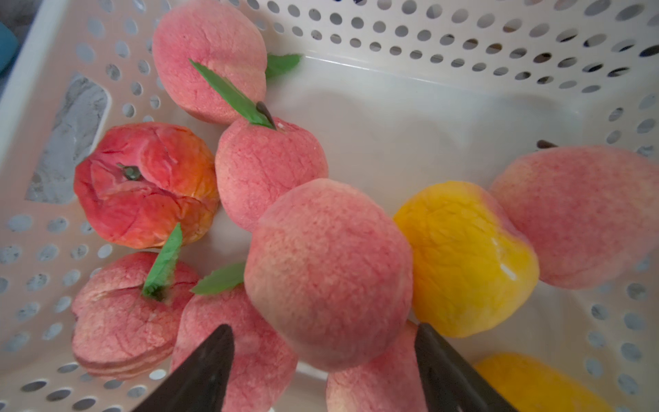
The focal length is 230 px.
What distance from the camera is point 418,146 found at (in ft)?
0.56

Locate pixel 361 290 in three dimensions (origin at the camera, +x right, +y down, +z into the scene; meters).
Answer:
(0.012, 0.025, 0.074)

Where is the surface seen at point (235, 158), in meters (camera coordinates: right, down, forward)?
(-0.044, -0.021, 0.113)

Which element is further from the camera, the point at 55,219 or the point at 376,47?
the point at 376,47

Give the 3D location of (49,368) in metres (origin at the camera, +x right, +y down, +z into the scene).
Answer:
(-0.153, 0.085, 0.129)

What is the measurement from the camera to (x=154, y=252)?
5.52 inches

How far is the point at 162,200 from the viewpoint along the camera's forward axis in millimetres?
119

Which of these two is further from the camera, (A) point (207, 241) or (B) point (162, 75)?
(A) point (207, 241)

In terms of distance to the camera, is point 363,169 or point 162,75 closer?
point 162,75

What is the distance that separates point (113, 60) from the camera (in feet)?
0.45

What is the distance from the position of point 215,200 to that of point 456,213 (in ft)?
0.42

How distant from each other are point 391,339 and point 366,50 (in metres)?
0.17

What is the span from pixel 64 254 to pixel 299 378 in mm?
160

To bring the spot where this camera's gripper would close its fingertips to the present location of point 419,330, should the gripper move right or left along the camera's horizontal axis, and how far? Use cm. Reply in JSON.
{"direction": "right", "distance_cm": 3.8}

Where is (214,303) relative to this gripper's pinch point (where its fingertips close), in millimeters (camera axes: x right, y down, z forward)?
(-53, -7, 15)

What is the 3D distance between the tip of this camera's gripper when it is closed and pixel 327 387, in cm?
3.3

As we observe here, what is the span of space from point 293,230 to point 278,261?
11 mm

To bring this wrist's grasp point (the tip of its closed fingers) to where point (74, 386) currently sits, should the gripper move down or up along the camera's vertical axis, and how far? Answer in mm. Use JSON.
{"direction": "down", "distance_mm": 40}

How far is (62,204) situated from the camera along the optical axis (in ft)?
0.42

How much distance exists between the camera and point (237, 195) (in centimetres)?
11.6

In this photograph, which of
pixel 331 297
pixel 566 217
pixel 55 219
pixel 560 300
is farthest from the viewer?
pixel 560 300

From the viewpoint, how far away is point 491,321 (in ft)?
0.33

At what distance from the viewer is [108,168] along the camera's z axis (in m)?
0.12

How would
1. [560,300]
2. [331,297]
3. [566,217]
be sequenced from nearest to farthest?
[331,297] → [566,217] → [560,300]

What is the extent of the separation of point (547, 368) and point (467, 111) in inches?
6.14

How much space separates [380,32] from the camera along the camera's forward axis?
15.2 cm

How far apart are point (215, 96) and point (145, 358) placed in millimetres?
134
